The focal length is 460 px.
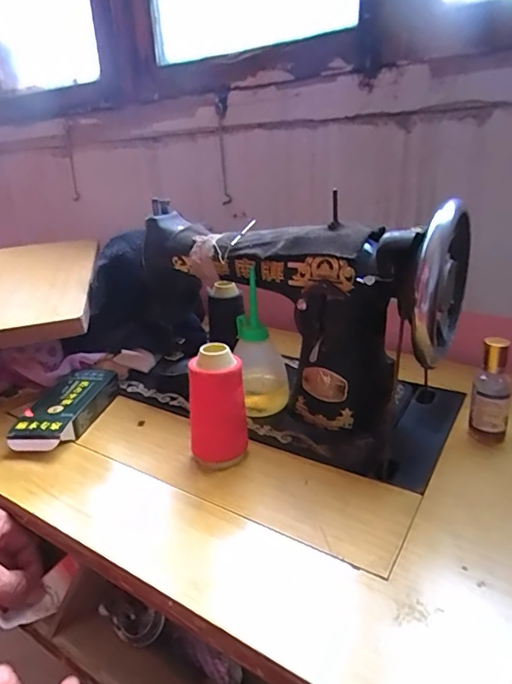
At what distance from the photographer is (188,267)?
0.50 m

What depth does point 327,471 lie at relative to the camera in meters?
0.40

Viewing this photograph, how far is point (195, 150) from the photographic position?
2.257ft

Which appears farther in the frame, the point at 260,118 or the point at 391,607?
the point at 260,118

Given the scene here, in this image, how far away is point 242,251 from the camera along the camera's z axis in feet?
1.47

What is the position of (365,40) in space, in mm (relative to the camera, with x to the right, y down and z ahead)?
(122, -336, 496)

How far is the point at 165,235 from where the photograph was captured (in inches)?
19.70

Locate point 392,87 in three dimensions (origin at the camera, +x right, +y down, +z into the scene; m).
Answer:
(0.159, -0.296, 0.519)

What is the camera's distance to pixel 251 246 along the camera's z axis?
44.8 cm

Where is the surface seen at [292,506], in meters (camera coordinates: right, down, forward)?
(0.028, 0.126, 0.358)

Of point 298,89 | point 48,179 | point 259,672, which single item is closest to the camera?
point 259,672

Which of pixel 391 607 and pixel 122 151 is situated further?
pixel 122 151

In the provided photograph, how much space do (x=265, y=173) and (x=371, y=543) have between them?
506mm

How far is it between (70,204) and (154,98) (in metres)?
0.29

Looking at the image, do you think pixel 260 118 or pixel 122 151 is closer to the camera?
pixel 260 118

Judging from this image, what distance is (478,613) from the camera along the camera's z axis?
0.27m

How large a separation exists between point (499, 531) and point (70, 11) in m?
0.92

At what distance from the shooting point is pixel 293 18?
2.113 ft

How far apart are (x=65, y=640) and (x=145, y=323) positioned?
344 millimetres

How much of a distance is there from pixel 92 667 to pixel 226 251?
0.35 m

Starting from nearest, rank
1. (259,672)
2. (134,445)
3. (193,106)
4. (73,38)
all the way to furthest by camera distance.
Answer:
(259,672)
(134,445)
(193,106)
(73,38)

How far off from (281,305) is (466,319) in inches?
10.03

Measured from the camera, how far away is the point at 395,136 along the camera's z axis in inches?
21.10
